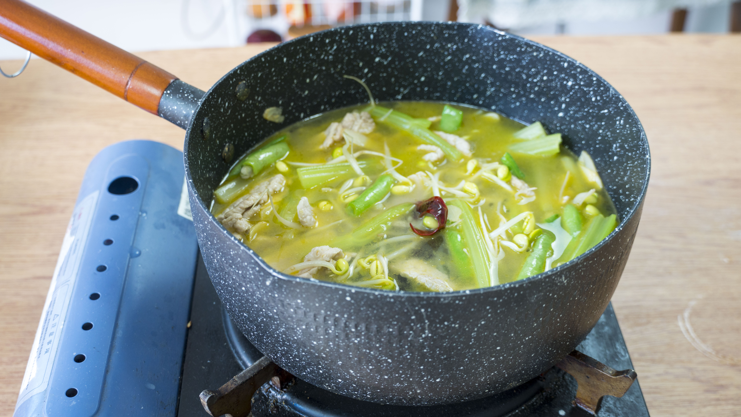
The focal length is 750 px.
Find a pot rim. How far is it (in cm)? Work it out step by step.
Location: (401, 292)
Edge pixels: (187, 173), (650, 177)
Apparent size = sqrt((650 - 187)^2 + (177 - 173)^2) = 463 px
Physical size ≈ 19.1 cm
Depth = focal length * physical size / apparent size = 750 * 19.1 / 463 = 30.9 cm
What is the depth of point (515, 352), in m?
0.327
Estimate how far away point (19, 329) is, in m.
0.439
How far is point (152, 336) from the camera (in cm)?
39.5
